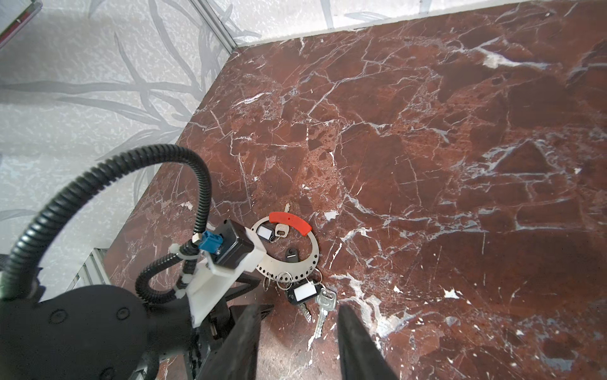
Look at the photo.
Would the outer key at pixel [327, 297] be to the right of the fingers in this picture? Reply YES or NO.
YES.

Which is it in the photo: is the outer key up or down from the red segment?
Down.

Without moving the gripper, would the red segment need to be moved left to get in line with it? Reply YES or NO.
NO.

